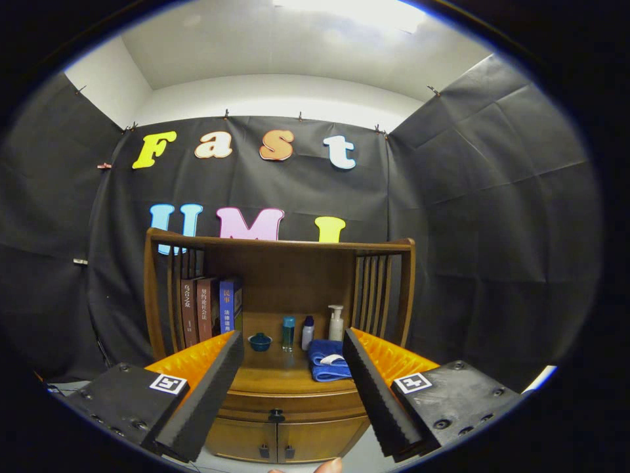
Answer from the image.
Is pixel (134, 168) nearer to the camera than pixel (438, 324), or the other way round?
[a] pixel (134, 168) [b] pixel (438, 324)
b

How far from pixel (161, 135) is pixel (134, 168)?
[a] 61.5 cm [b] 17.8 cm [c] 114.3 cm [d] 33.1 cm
d

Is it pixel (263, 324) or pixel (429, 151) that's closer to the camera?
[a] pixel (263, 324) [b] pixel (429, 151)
a

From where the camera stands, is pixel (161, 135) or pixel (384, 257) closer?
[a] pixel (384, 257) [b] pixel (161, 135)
a

